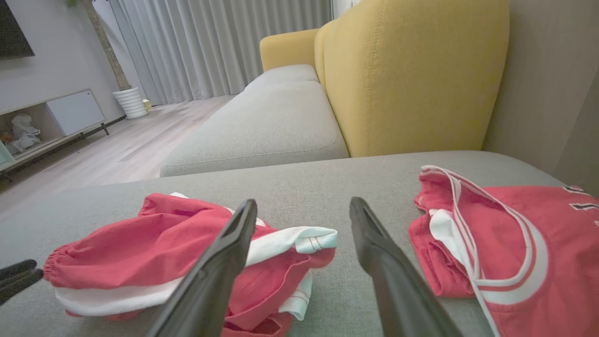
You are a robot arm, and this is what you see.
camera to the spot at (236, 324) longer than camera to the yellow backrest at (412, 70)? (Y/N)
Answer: N
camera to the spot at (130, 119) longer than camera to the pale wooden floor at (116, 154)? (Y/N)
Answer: Y
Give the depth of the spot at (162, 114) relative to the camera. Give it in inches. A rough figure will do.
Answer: Close to 121 inches.
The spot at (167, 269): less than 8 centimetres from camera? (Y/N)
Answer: N
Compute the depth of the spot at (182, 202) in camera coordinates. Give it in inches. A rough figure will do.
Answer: Depth: 10 inches.
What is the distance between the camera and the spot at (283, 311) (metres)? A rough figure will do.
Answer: The camera is 0.18 metres from the spot at (283, 311).
